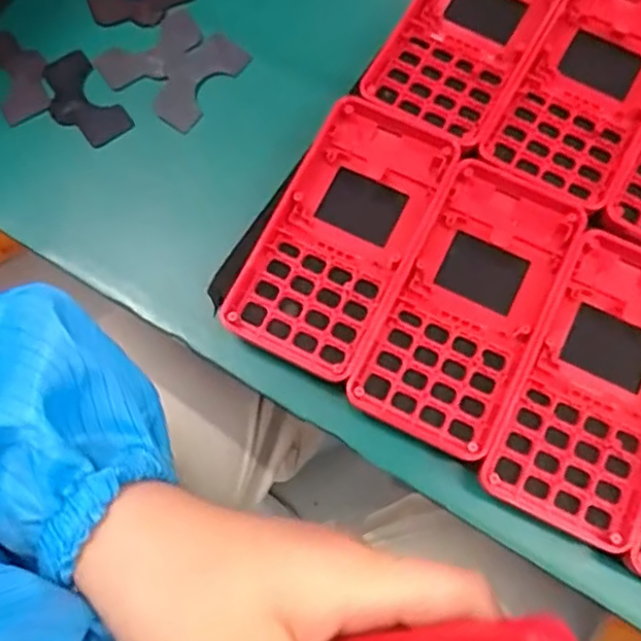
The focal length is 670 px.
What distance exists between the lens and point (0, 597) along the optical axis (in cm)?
17.8

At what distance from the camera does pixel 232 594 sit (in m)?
0.193

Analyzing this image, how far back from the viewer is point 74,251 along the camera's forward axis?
0.373m

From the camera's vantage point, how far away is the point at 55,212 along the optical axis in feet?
1.168

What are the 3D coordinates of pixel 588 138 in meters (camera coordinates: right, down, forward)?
(0.126, -0.085, 0.313)

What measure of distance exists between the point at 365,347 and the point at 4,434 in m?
0.142

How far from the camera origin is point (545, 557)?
0.285m

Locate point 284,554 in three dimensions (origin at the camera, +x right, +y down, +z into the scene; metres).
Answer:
(-0.011, 0.071, 0.201)

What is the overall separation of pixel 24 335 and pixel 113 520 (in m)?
0.071

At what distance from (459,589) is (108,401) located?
13.3cm

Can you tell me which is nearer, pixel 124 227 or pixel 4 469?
pixel 4 469

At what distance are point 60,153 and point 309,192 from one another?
13.5cm

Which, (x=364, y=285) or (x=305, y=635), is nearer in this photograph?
(x=305, y=635)

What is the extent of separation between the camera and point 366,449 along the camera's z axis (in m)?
0.295

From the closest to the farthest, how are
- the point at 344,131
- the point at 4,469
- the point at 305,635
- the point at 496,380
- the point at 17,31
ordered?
the point at 305,635 < the point at 4,469 < the point at 496,380 < the point at 344,131 < the point at 17,31

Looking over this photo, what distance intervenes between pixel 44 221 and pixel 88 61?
8.7cm

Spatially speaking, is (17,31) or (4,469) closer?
(4,469)

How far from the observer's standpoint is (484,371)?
28.5 cm

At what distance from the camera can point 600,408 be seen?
27.8 centimetres

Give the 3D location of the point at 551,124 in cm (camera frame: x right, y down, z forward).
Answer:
(11.1, -9.4, 31.9)

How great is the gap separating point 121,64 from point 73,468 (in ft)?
0.744

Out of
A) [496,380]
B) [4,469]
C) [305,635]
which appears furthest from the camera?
[496,380]

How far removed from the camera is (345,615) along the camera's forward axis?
194mm
